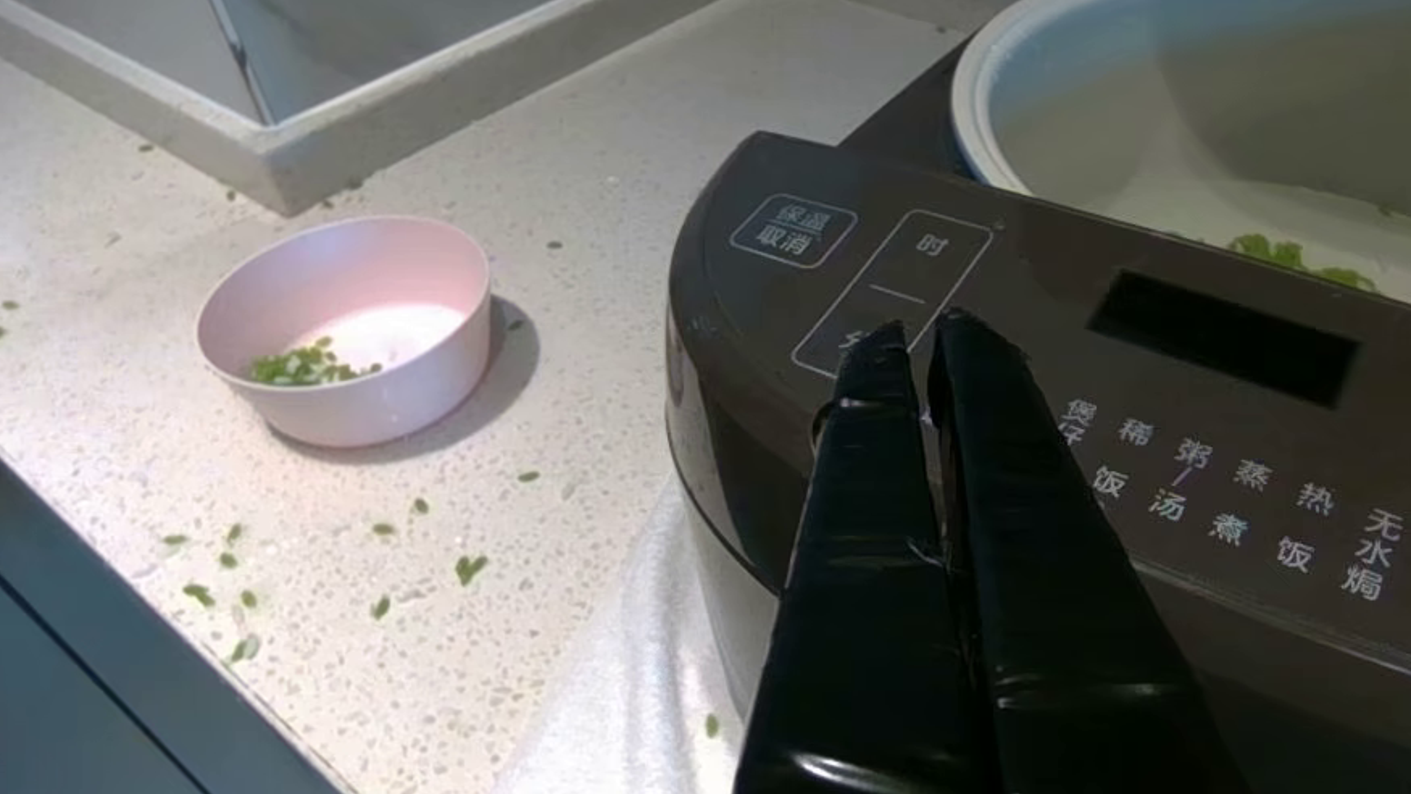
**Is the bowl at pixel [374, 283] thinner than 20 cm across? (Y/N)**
Y.

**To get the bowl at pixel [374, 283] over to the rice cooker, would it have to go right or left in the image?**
Right.

